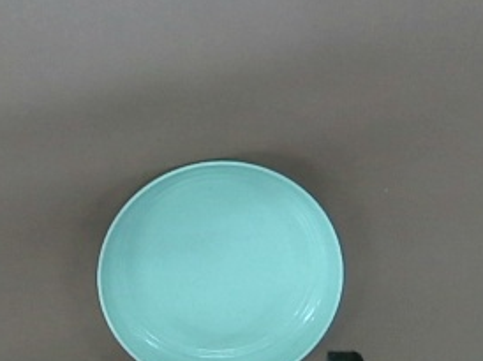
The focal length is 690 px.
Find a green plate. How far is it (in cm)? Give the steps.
Pixel: (221, 268)
Edges: (136, 359), (304, 191)
Size in the image = sqrt((304 - 136)^2 + (359 - 191)^2) = 238 px
Real size: about 19.6 cm
Depth = focal length * real size / size in the image = 690 * 19.6 / 238 = 56.8 cm
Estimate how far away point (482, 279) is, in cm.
58.1
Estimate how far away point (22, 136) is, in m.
0.550
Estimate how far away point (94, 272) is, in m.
0.573
